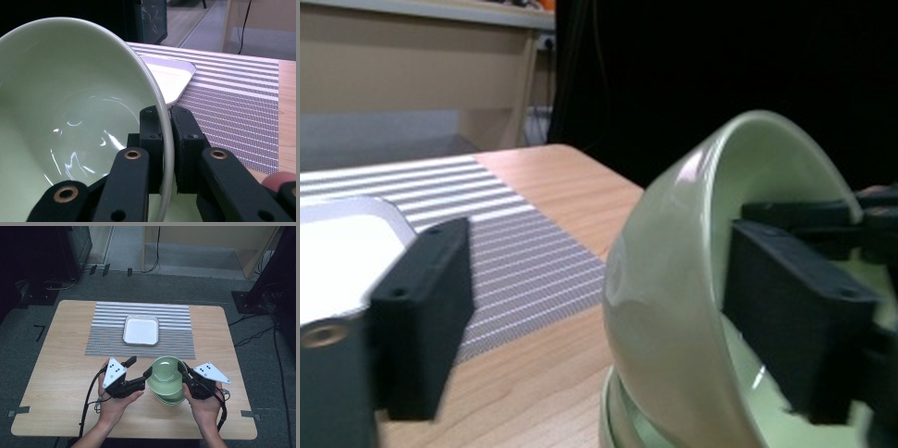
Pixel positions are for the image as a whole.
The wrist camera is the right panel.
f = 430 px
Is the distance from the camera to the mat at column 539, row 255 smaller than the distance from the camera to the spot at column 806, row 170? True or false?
False

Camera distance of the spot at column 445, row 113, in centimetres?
268.8 centimetres

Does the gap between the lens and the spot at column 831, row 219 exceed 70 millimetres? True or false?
True

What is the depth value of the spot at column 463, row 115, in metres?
2.406 metres

